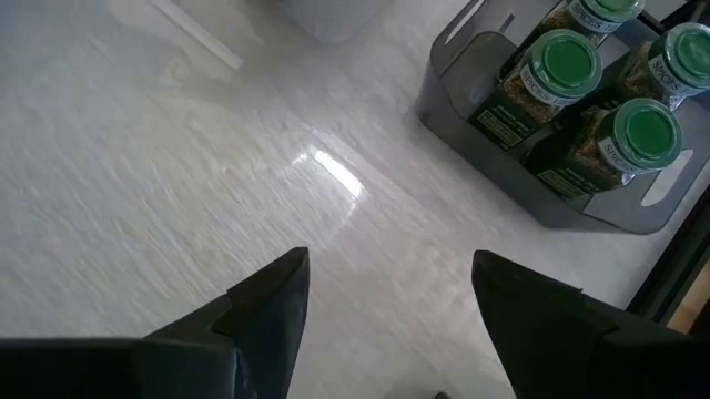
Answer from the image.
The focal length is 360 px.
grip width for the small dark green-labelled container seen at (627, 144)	5 centimeters.
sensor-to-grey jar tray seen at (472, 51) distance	33 centimeters.
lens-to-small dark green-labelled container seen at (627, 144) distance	21 centimeters.
